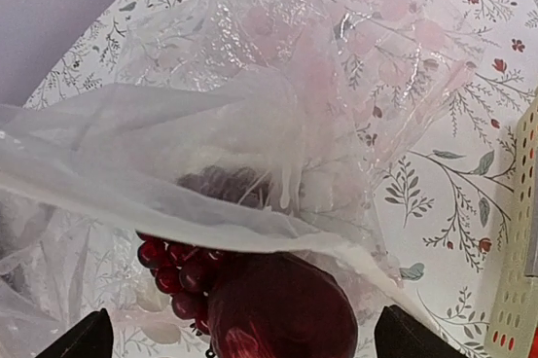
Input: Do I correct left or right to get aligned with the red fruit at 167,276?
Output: My answer: left.
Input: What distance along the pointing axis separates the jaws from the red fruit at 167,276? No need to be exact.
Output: 9 cm.
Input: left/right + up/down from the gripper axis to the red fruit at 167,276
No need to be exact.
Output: It's 5 cm left and 7 cm down in the gripper's frame.
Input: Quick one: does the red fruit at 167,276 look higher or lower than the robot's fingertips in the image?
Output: The red fruit at 167,276 is higher in the image.
